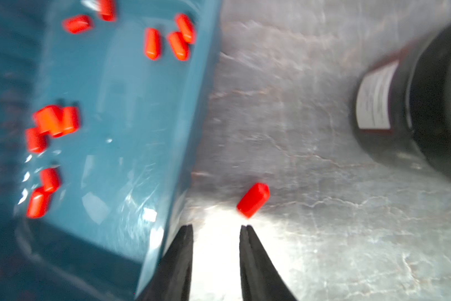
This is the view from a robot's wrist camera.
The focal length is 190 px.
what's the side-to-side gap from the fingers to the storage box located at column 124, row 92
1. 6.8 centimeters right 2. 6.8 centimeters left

2. 6.8 centimeters left

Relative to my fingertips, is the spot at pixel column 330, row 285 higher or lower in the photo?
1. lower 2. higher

1. lower

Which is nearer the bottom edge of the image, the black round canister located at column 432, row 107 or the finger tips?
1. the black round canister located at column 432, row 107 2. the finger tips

2. the finger tips

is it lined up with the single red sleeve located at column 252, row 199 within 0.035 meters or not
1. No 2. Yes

2. Yes

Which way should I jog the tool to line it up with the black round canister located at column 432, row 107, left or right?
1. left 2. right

2. right

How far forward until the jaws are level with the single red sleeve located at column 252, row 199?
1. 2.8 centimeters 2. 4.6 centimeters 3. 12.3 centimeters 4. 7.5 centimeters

1. 2.8 centimeters

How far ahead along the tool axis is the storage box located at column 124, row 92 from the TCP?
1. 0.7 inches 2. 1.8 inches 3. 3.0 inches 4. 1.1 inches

3. 3.0 inches

